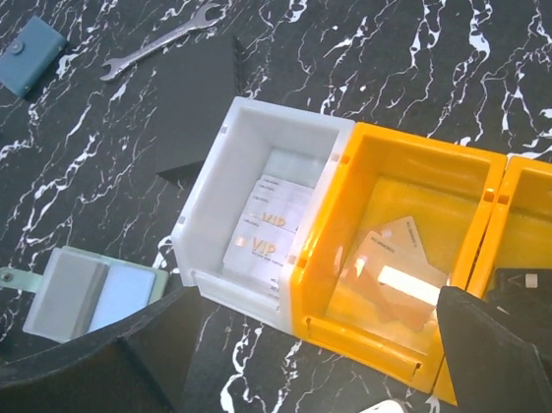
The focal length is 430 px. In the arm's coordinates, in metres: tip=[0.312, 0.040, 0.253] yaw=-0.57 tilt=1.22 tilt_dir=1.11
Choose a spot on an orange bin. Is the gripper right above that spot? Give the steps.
Orange bin: pixel (411, 176)
Going straight down, the gripper lands at: (383, 341)
Error right in the image ≈ 0.031 m
Error up in the image ≈ 0.142 m
Image right, in the arm's axes = (cos(yaw), sin(yaw)) = (cos(-0.57), sin(-0.57)) = (0.842, -0.540)
Image up, in the arm's axes = (-sin(yaw), cos(yaw)) = (0.540, 0.842)
Move = error right × image right + error up × image up = 0.031 × (0.842, -0.540) + 0.142 × (0.540, 0.842) = (0.103, 0.103) m
New position = tip + move = (0.312, 0.040) + (0.103, 0.103) = (0.415, 0.143) m
Length of the move = √(0.103² + 0.103²) = 0.146 m
Lined up (within 0.02 m)? 0.146 ≥ 0.02, so no
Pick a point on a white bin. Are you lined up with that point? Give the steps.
White bin: pixel (281, 142)
Going straight down, the gripper lands at: (383, 341)
Error right in the image ≈ -0.090 m
Error up in the image ≈ 0.196 m
Image right, in the arm's axes = (cos(yaw), sin(yaw)) = (cos(-0.57), sin(-0.57)) = (0.842, -0.540)
Image up, in the arm's axes = (-sin(yaw), cos(yaw)) = (0.540, 0.842)
Move = error right × image right + error up × image up = -0.090 × (0.842, -0.540) + 0.196 × (0.540, 0.842) = (0.030, 0.214) m
New position = tip + move = (0.312, 0.040) + (0.030, 0.214) = (0.342, 0.254) m
Length of the move = √(0.030² + 0.214²) = 0.216 m
Lined up (within 0.02 m)? 0.216 ≥ 0.02, so no
